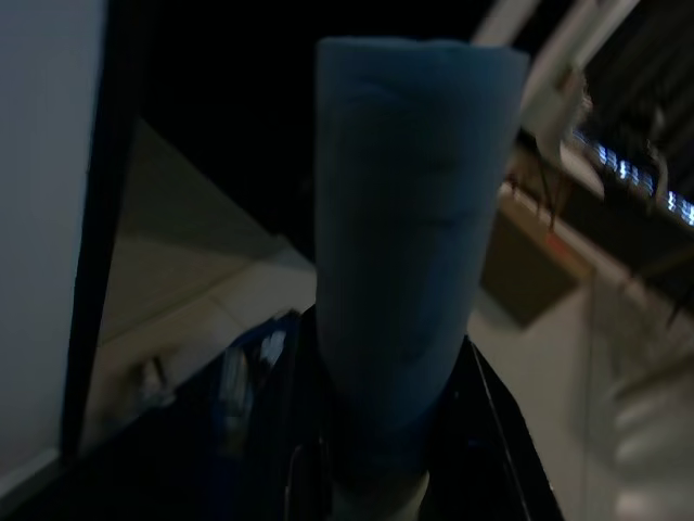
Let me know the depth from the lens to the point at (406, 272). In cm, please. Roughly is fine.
Approximately 6 cm.

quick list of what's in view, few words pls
pale roll-like cylinder, dark gripper, brown box, tiled floor, white wall

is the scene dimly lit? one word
Yes

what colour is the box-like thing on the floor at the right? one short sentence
It's brown.

